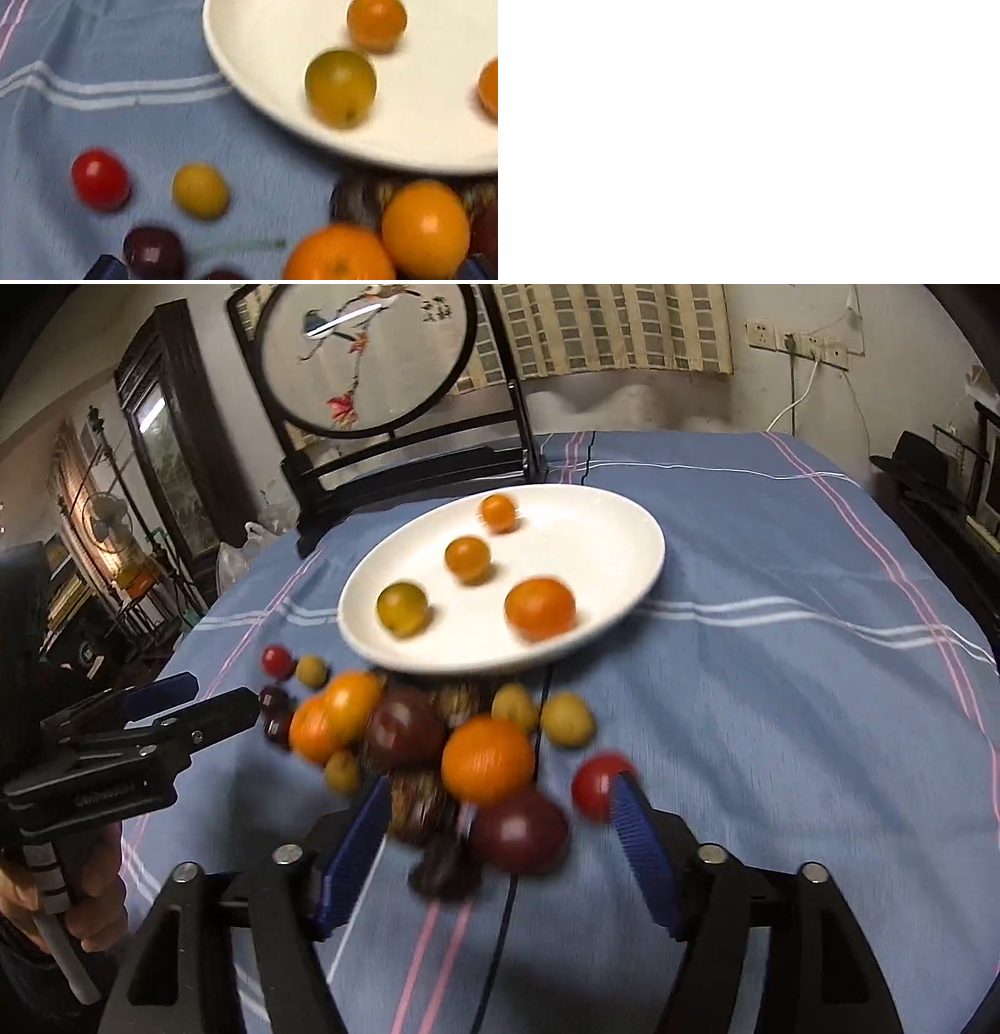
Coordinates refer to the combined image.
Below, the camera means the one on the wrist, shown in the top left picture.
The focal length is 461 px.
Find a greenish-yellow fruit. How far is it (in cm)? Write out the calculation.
Pixel: (339, 87)
Endpoints: (304, 89), (376, 89)
Span in pixels = 376 − 304 = 72 px
Actual span ≈ 3.6 cm
Distance = focal length × actual span ÷ span in pixels = 461 × 3.6 ÷ 72 = 23.1 cm
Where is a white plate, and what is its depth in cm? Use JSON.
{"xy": [251, 6], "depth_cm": 30.4}
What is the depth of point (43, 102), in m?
0.25
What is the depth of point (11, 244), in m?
0.19
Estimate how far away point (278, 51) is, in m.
0.29
